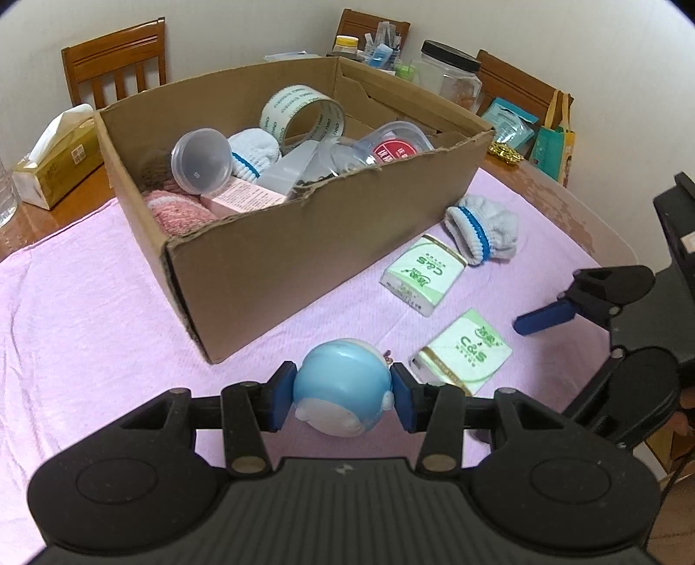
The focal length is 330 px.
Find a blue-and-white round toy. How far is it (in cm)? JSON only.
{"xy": [343, 393], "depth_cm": 11.7}
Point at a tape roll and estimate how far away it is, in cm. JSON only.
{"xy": [286, 104], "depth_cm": 26.0}
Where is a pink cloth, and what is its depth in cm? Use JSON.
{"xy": [95, 342], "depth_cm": 16.8}
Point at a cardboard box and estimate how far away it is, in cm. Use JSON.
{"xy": [290, 252], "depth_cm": 15.4}
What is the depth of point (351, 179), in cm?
14.5
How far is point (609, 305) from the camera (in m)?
0.156
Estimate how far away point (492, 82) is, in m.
0.770
